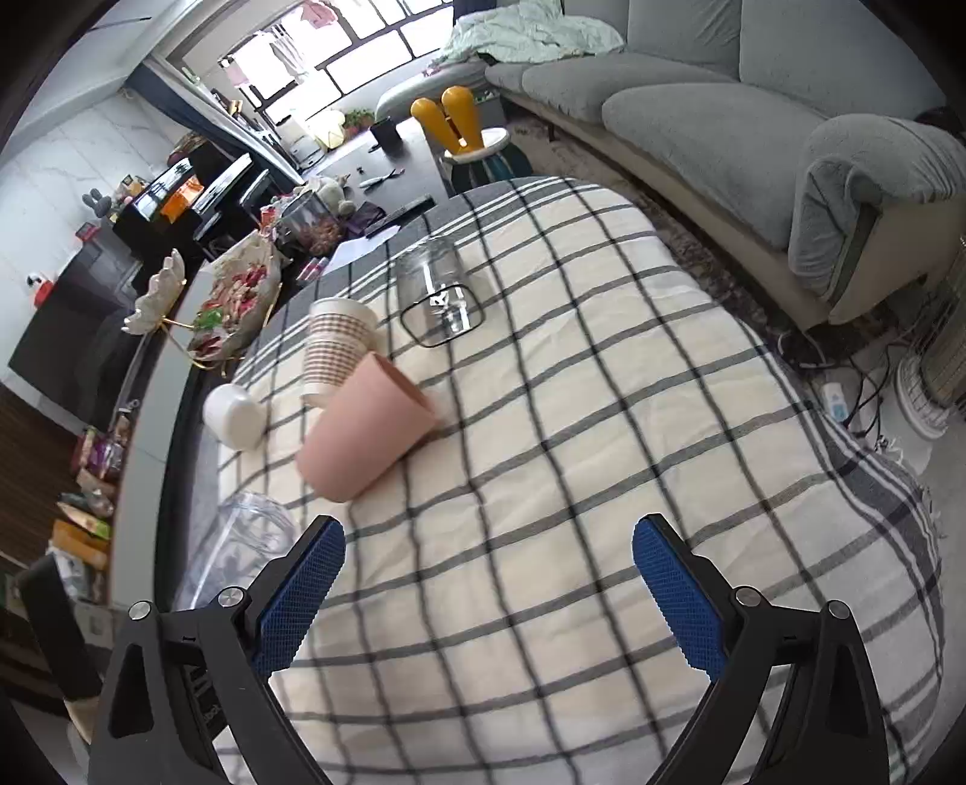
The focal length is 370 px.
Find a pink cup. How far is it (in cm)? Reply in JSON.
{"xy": [377, 415], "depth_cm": 24.3}
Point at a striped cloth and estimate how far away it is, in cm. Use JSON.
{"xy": [488, 636], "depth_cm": 20.7}
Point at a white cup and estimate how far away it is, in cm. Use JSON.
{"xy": [236, 418], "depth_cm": 33.6}
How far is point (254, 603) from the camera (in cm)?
6.4
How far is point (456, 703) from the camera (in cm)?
18.9
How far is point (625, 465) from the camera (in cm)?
22.6
